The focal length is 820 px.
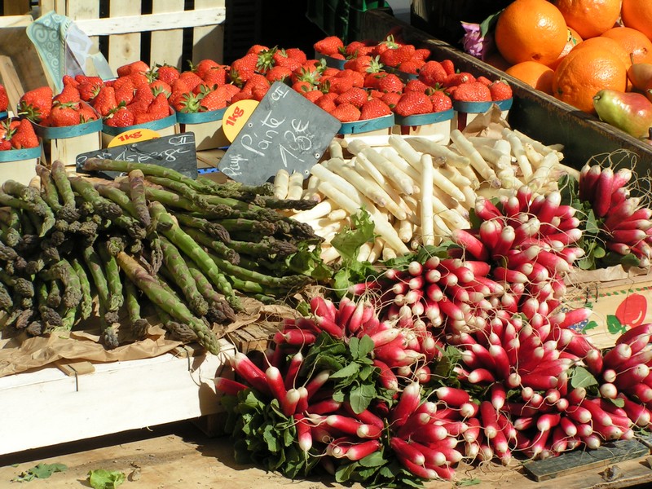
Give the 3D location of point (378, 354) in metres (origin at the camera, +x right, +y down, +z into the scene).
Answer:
(0.17, 0.36, 2.70)

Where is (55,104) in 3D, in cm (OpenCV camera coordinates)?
(-127, -66, 384)

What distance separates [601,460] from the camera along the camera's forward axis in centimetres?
275

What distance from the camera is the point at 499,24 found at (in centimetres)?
495

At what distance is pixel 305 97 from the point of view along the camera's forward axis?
4133 millimetres

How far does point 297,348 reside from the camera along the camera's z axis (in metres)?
2.80

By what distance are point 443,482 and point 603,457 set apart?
575mm

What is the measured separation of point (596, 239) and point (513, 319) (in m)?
0.81

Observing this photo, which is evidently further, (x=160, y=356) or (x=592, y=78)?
(x=592, y=78)

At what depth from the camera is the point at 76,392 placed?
269 centimetres

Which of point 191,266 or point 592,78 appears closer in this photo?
point 191,266

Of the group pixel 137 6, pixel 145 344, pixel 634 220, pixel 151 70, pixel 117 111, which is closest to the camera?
pixel 145 344

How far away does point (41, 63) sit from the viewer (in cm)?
483

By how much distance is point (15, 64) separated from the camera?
5031 mm

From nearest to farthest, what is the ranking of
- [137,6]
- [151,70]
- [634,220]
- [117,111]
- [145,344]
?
[145,344], [634,220], [117,111], [151,70], [137,6]

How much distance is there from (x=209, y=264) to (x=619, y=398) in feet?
4.94

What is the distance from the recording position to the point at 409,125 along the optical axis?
4.23 meters

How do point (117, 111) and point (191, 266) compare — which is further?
point (117, 111)

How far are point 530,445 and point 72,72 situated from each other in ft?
11.8

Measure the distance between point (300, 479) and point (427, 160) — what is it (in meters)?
1.48

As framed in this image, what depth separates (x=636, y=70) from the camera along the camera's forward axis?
4402 mm

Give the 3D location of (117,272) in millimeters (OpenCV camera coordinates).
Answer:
(-739, 100, 2900)

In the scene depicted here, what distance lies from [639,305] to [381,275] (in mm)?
1151
